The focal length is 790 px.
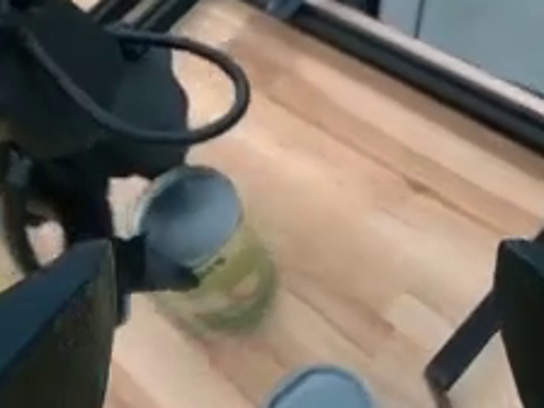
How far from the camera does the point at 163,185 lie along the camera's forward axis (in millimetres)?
459

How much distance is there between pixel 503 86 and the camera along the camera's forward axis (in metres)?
0.574

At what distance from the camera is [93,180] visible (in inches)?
15.19

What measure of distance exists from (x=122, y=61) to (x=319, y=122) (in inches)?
10.88

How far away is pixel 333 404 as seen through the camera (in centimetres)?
45.1

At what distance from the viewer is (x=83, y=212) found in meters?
0.393

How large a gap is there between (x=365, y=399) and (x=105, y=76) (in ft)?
0.753

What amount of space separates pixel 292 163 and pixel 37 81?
0.323 meters

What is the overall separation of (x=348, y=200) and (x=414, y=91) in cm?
10.4

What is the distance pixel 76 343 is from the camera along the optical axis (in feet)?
0.286

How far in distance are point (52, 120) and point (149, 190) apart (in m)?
0.160

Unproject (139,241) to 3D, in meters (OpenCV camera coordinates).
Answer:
(-0.069, 0.019, 0.414)

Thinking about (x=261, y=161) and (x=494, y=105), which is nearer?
(x=494, y=105)

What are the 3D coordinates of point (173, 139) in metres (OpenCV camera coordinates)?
(-0.044, -0.029, 0.348)

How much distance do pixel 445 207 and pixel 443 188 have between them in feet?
0.052

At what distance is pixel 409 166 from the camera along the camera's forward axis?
0.577 m

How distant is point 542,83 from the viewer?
1.572 m

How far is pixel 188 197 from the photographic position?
0.459 m

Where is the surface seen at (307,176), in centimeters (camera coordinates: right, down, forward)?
(2.6, -2.2, 59.5)

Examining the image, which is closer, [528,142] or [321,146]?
[528,142]

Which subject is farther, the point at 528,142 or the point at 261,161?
the point at 261,161
